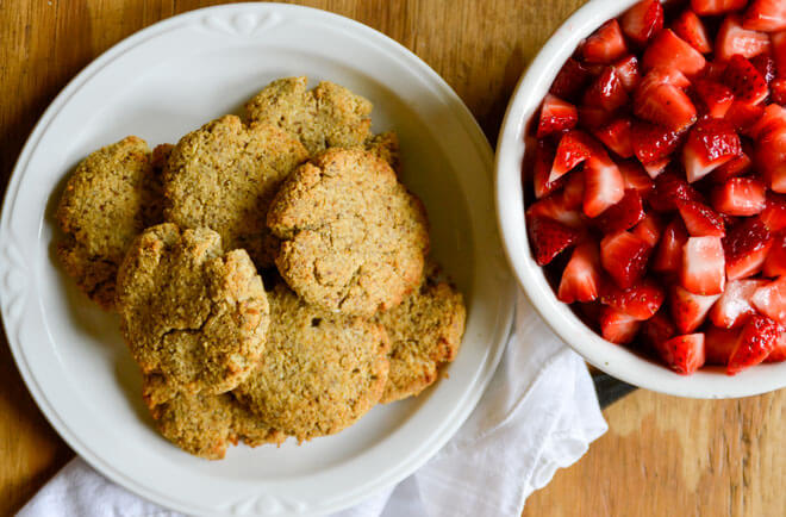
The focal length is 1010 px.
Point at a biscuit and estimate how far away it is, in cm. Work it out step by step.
Pixel: (191, 311)
Endpoints: (160, 225), (219, 392)
Size in pixels = sqrt((219 - 160)^2 + (392 - 225)^2) = 177 px
Physical size: about 7.3 cm
Distance from the camera = focal length * physical size / size in pixels = 1010 * 7.3 / 177 = 41.7 cm
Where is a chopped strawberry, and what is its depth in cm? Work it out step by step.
Pixel: (709, 147)
Endpoints: (686, 172), (730, 124)
Size in pixels = sqrt((730 - 686)^2 + (172 - 124)^2) = 65 px
Physical size: about 2.5 cm
Distance from the camera = focal length * physical size / size in pixels = 1010 * 2.5 / 65 = 38.8 cm
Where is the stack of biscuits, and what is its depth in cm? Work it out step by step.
Pixel: (264, 271)
Endpoints: (68, 185), (454, 353)
Size in pixels = sqrt((454 - 68)^2 + (353 - 185)^2) = 421 px
Physical size: about 18.1 cm
Distance from the camera = focal length * physical size / size in pixels = 1010 * 18.1 / 421 = 43.4 cm
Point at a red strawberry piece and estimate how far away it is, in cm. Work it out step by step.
Pixel: (602, 184)
Endpoints: (597, 216), (604, 150)
Size in pixels = sqrt((604 - 597)^2 + (216 - 150)^2) = 66 px
Physical size: about 2.6 cm
Distance from the camera = focal length * physical size / size in pixels = 1010 * 2.6 / 66 = 39.8 cm
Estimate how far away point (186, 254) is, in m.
0.416
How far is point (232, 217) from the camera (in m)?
0.435
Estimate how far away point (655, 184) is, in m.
0.400
